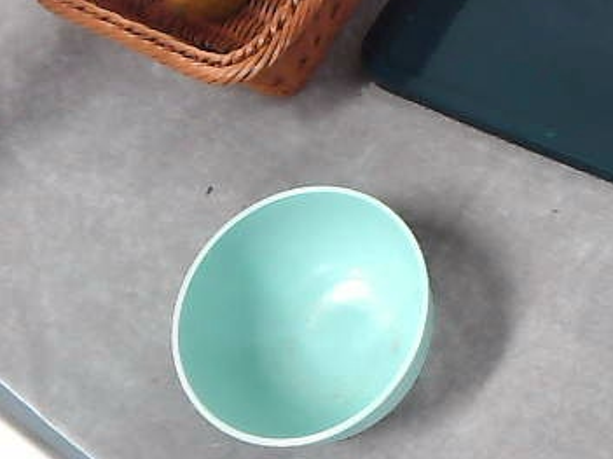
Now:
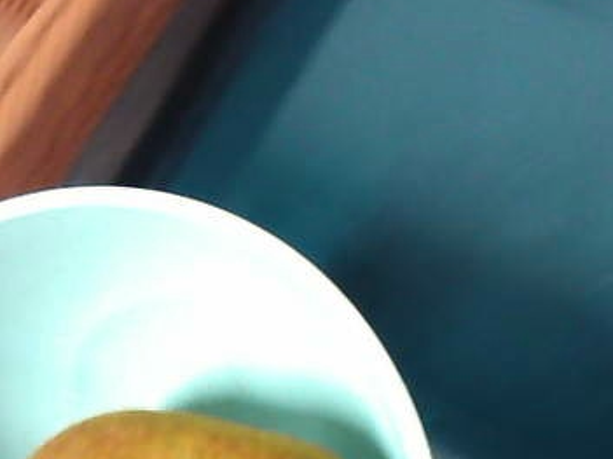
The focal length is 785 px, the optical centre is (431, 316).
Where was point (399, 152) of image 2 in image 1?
[543, 0]
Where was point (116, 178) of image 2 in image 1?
[375, 21]
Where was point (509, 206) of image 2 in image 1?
[607, 25]
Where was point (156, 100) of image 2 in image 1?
out of view
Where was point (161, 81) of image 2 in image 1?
out of view
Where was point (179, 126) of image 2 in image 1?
out of view
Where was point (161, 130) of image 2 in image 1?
out of view
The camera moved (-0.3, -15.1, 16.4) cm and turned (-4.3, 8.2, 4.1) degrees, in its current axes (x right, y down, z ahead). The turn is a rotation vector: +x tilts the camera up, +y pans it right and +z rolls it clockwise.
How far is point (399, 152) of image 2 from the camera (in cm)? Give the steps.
Same point in image 1: (543, 0)
Lens distortion: small
With the camera's turn undone = (543, 0) rotated by (4.3, -8.2, -4.1) degrees = (406, -71)
Disparity in y = -71 − 152 = -223 px
Pixels from centre = -71 − 316 = -387 px
Depth = (focal length × move down − pixels from centre × move ahead) ÷ disparity = (785 × (-15.1) − (-387) × 16.4) ÷ (-223) = (-11853.5 − (-6346.8)) ÷ (-223) = -5506.7 ÷ (-223) = 24.7 cm
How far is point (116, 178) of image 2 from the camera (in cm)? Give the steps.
Same point in image 1: (375, 21)
Lens distortion: small
With the camera's turn undone = (375, 21) rotated by (4.3, -8.2, -4.1) degrees = (232, -47)
Disparity in y = -47 − 178 = -225 px
Pixels from centre = -47 − 316 = -363 px
Depth = (focal length × move down − pixels from centre × move ahead) ÷ disparity = (785 × (-15.1) − (-363) × 16.4) ÷ (-225) = (-11853.5 − (-5953.2)) ÷ (-225) = -5900.3 ÷ (-225) = 26.2 cm
